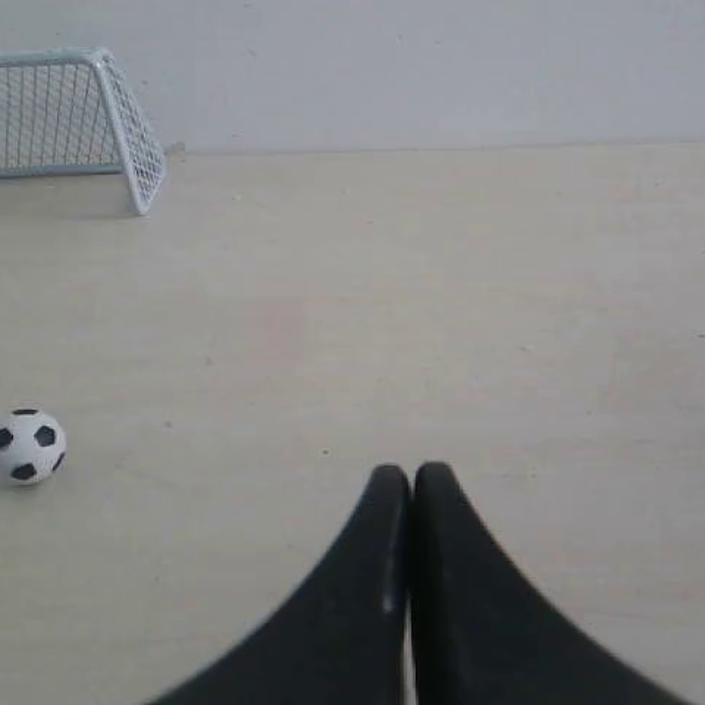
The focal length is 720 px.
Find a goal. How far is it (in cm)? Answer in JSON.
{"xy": [55, 127], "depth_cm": 62.3}
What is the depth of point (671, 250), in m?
0.508
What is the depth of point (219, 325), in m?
0.451
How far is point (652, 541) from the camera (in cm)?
31.4
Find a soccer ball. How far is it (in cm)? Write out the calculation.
Location: (24, 445)
Edge pixels: (24, 409), (24, 485)
Size in pixels = 485 - 409 = 76 px
True size ~ 3.6 cm
Depth = focal length * true size / size in pixels = 720 * 3.6 / 76 = 34.1 cm
